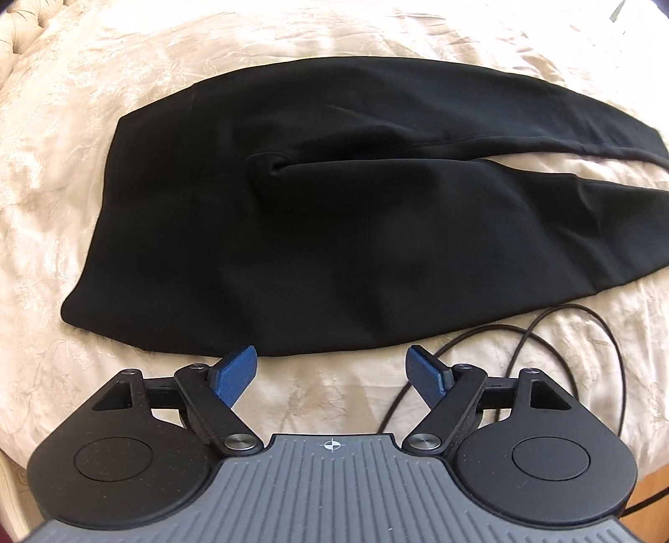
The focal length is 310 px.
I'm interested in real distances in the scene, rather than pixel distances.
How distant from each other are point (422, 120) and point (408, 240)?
0.117m

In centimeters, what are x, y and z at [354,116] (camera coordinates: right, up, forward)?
(2.0, 13.2, 22.9)

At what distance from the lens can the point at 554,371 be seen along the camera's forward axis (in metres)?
0.176

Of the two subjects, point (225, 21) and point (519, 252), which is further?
point (225, 21)

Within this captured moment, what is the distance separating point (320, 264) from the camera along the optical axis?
0.202 meters

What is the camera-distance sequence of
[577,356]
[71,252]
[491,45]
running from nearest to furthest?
[577,356]
[71,252]
[491,45]

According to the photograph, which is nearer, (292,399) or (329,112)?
(292,399)

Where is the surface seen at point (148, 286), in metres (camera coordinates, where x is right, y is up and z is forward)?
(-0.139, -0.008, 0.206)

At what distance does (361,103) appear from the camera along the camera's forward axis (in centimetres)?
23.5

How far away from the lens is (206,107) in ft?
0.795

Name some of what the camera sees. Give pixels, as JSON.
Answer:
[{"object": "cream embroidered bedspread", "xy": [62, 146]}]

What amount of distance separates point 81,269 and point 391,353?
281 mm

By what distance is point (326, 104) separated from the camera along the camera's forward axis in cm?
23.5

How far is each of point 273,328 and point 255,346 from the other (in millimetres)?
16

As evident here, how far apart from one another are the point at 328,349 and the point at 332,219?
86 mm

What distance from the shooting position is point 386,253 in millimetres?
200

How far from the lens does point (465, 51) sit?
0.893 feet

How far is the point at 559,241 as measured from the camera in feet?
0.668
